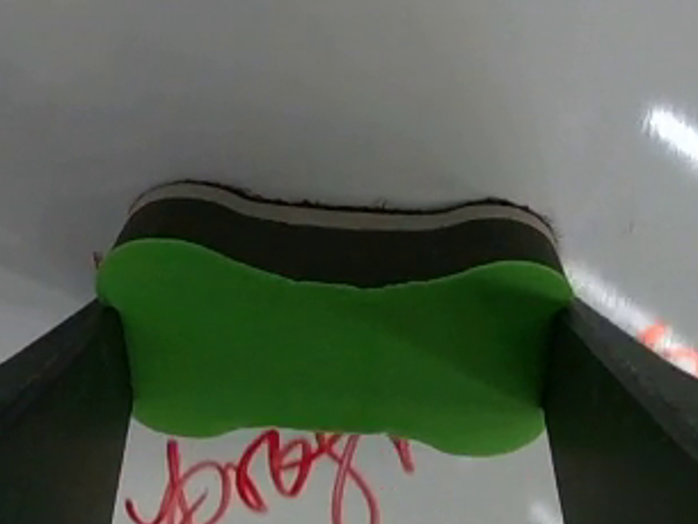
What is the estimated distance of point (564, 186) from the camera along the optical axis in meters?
0.146

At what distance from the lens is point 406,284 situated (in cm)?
13.2

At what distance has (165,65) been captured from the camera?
135 millimetres

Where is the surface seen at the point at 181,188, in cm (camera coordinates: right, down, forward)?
(-2.7, -1.2, 14.4)

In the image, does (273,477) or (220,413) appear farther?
(273,477)

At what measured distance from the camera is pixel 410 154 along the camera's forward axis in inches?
5.63

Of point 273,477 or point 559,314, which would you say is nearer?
point 559,314

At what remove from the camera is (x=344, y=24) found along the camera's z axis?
129 millimetres

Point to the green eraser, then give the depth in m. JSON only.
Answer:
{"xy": [332, 353], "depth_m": 0.140}

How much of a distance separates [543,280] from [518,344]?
0.011 metres

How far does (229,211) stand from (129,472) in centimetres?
7.3

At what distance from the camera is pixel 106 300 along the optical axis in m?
0.136

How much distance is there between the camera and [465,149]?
142 mm

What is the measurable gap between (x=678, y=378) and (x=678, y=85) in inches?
1.92

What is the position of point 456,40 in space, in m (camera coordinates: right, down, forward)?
(0.016, -0.032, 0.130)

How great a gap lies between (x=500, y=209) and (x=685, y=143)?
0.031m

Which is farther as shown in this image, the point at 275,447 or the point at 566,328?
the point at 275,447

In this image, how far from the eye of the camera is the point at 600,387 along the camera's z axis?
11.8 cm

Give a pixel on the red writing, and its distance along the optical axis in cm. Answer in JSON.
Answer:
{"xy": [264, 490], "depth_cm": 18.7}
